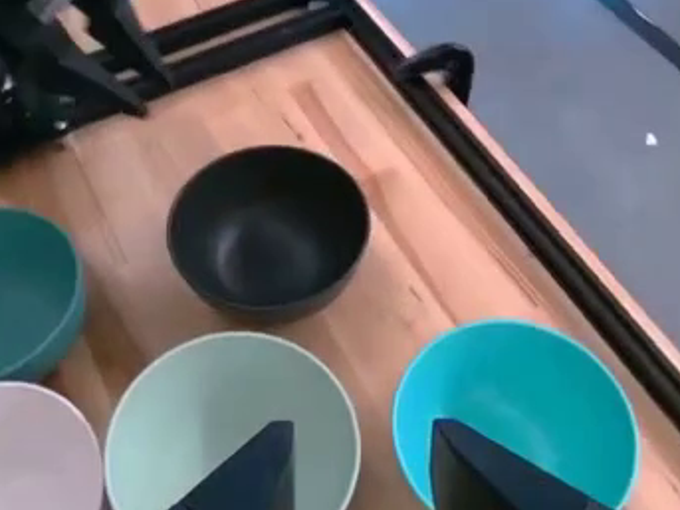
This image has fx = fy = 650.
How far off are the gripper fingertips from the teal bowl @ (506, 378)? In millimeters, please. Number only.
369
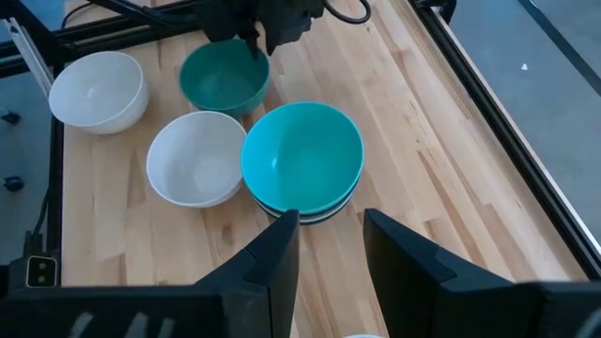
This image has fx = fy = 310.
How far off are the gripper fingertips from the teal bowl @ (301, 161)? In millimeters, please. Number only.
309
